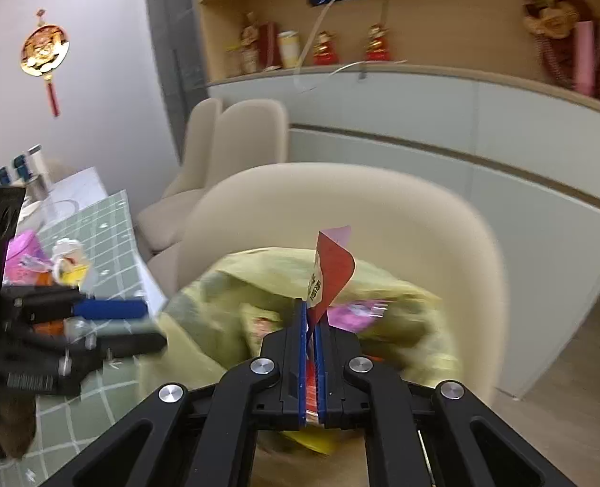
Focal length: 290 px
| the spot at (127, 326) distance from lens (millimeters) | 289 |
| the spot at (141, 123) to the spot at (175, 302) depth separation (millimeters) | 1619 |
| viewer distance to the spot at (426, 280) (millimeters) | 239 |
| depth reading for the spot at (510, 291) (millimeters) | 630 |
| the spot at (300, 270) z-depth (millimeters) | 251 |
